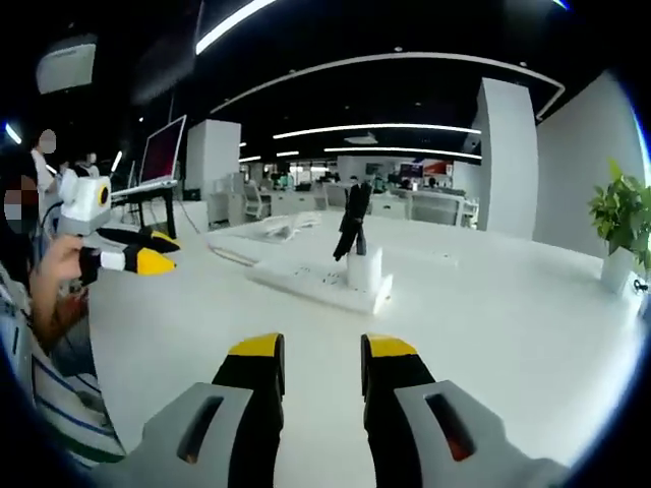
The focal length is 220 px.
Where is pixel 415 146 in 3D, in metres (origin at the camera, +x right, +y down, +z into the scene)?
(2.087, -2.210, 4.270)

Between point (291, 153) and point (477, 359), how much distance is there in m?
5.019

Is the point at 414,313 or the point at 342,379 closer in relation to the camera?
the point at 342,379

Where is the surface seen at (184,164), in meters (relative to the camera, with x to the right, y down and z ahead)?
(-3.198, -1.796, 3.891)

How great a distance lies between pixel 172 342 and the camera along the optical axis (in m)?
0.159

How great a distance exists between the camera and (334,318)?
0.764 feet

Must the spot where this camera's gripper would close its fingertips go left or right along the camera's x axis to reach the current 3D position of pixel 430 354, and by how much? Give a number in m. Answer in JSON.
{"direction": "right", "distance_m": 0.089}

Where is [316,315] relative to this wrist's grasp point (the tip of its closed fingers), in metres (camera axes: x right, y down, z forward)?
(-0.021, 0.029, 0.111)

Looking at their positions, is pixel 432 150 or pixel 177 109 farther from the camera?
pixel 432 150

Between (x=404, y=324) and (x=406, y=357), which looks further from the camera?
(x=404, y=324)

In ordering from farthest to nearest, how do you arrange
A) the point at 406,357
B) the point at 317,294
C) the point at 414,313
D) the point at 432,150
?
the point at 432,150, the point at 317,294, the point at 414,313, the point at 406,357

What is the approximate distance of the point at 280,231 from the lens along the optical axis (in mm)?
594

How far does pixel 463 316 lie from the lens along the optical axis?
221 millimetres

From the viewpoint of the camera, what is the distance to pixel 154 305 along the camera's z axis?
8.36 inches

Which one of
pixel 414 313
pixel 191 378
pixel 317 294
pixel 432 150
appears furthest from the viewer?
pixel 432 150

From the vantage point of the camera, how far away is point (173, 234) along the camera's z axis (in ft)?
2.413

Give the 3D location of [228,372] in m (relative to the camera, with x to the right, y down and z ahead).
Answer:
(-0.039, 0.053, 0.069)

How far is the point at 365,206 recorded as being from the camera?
0.706ft

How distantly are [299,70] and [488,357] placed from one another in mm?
3324

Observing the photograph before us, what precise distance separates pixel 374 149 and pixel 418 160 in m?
1.052

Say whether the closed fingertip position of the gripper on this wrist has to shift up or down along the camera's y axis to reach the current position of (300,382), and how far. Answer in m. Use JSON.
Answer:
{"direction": "down", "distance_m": 0.054}

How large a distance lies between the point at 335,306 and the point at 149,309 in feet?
0.823

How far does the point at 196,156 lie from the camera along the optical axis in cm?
348.6

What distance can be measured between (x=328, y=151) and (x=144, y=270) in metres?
4.852

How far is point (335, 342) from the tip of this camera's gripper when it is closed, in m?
0.078

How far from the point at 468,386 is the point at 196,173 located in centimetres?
459.2

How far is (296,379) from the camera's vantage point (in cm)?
14.3
